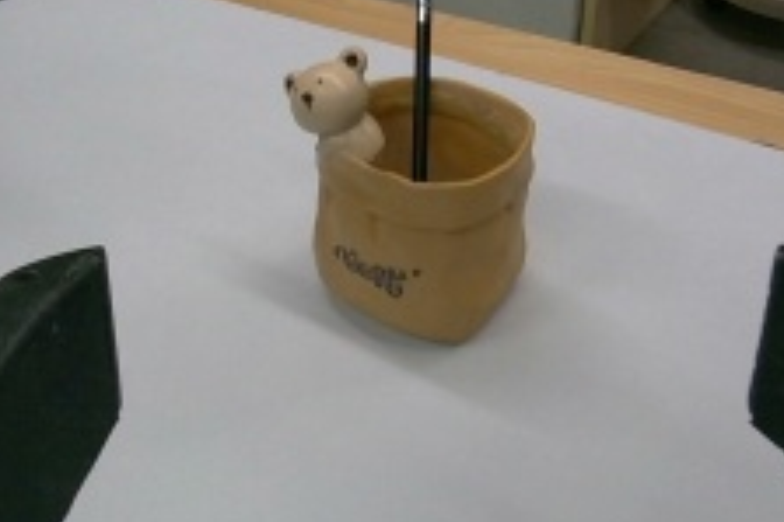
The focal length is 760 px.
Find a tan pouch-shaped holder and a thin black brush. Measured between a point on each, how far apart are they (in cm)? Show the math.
Tan pouch-shaped holder: pixel (425, 229), depth: about 25.6 cm
Thin black brush: pixel (421, 54), depth: about 29.2 cm
Offset in the image plane: about 6.8 cm
Depth offset = 29.2 - 25.6 = 3.6 cm
Distance = sqrt(offset in the image plane^2 + depth offset^2) = sqrt(6.8^2 + 3.6^2) = 7.7 cm
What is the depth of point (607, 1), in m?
1.53
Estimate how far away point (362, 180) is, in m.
0.26
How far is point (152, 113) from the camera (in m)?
0.45
